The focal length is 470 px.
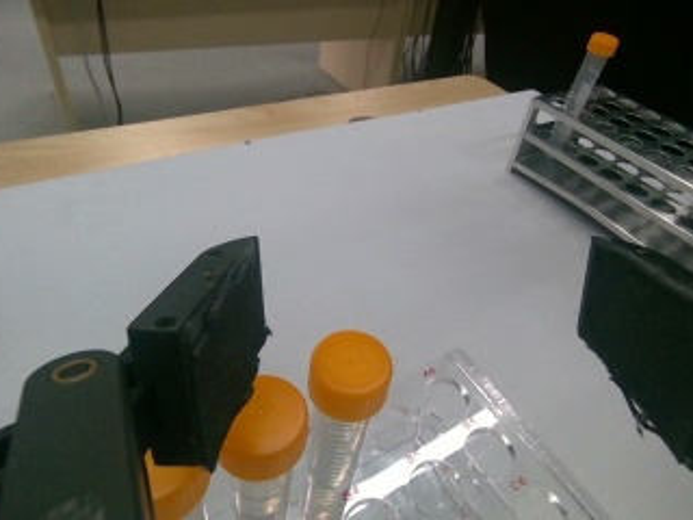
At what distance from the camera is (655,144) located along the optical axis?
13.57 inches

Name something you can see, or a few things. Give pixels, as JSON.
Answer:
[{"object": "clear well plate", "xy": [479, 460]}]

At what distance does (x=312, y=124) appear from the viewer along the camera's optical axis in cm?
50.6

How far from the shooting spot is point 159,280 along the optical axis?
29.3cm

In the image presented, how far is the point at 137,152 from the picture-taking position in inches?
16.88

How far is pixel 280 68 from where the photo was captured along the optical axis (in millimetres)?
2314

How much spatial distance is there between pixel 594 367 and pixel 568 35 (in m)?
1.174

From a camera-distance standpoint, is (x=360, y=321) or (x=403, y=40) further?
(x=403, y=40)

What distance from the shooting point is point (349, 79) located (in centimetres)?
212.9

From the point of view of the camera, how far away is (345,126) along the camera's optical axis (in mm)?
466

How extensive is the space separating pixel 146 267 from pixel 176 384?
0.255 m

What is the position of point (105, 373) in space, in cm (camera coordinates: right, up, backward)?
(-3.2, -1.5, -6.4)

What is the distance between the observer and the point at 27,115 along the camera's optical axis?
1720 mm

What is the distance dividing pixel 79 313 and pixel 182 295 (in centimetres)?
23.2

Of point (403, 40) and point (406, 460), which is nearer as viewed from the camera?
point (406, 460)

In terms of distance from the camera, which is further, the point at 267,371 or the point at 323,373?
the point at 267,371

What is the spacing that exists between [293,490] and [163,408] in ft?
0.295

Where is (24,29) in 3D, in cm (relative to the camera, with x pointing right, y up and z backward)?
(-149.8, 107.9, -227.3)
